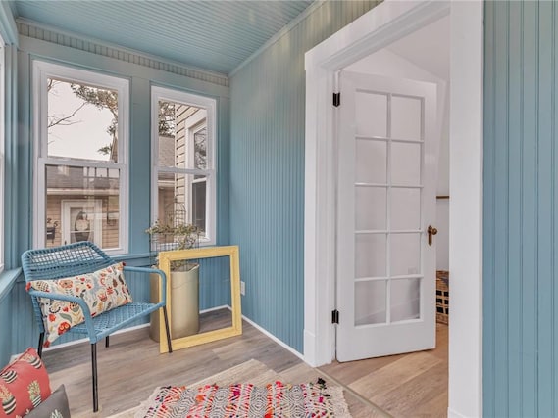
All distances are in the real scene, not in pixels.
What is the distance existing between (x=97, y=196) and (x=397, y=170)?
241 centimetres

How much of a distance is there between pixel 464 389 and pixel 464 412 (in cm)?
10

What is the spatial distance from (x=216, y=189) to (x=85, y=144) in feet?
3.85

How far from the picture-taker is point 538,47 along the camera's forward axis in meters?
1.10

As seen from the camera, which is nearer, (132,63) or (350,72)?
(350,72)

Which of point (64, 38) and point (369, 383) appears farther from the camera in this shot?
point (64, 38)

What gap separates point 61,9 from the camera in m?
2.03

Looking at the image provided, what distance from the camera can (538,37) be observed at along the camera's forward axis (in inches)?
43.1

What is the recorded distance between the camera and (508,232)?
1183 millimetres

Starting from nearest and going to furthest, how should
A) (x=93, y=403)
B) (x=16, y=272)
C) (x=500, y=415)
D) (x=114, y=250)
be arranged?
(x=500, y=415)
(x=93, y=403)
(x=16, y=272)
(x=114, y=250)

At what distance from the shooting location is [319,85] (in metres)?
2.01

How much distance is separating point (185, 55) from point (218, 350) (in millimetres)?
2488

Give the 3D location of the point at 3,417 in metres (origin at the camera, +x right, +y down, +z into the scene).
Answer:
(-0.88, 0.67, 0.95)

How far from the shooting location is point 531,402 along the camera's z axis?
1.14 metres

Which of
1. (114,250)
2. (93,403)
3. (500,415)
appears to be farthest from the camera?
(114,250)

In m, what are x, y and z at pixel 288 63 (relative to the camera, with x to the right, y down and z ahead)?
(0.07, -1.10, 2.27)

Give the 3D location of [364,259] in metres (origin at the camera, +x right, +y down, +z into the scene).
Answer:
(0.60, 0.36, 2.16)

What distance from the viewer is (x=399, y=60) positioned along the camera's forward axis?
8.57ft

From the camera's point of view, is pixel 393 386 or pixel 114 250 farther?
pixel 114 250

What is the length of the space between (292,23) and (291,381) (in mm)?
2437

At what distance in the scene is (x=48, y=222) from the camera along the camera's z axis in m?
2.31

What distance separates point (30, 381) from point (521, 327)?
6.08ft

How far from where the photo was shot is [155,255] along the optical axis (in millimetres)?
2725
